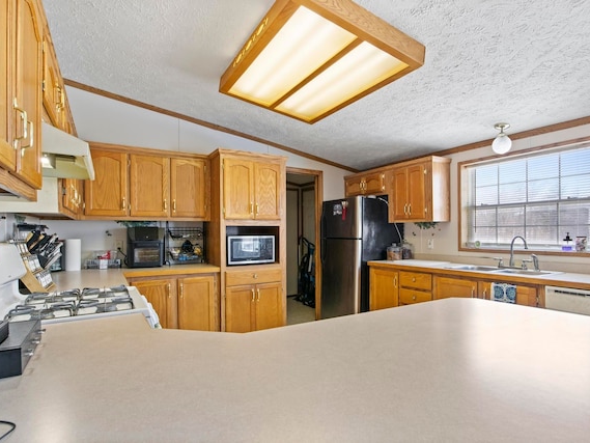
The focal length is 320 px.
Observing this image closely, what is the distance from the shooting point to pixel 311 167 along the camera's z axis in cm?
452

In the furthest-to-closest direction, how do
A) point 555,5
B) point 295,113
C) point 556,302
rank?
point 295,113
point 556,302
point 555,5

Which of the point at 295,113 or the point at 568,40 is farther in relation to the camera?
the point at 295,113

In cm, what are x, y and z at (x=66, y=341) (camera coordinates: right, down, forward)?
(-74, 39, 108)

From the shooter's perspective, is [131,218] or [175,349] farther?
[131,218]

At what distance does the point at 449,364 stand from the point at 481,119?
2702 millimetres

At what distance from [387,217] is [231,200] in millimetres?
1973

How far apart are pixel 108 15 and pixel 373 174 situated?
312 centimetres

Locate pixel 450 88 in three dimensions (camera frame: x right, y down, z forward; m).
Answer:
(1.19, -1.01, 2.40)

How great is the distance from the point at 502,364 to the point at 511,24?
1.84 meters

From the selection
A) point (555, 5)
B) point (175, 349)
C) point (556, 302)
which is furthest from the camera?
point (556, 302)

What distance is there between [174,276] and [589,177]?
12.5ft

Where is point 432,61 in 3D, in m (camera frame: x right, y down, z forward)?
(0.93, -1.08, 2.12)

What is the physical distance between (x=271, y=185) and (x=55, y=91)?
6.86 ft

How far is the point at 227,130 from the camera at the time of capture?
4.03m

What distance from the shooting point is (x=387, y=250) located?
3991mm

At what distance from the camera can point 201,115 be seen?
12.2ft

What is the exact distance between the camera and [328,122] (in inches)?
133

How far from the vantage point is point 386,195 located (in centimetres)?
413

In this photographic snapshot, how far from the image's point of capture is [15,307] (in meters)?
1.64

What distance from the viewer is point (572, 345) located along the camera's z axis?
92cm

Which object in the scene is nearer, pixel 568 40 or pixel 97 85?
pixel 568 40

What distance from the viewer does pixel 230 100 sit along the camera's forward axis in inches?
126
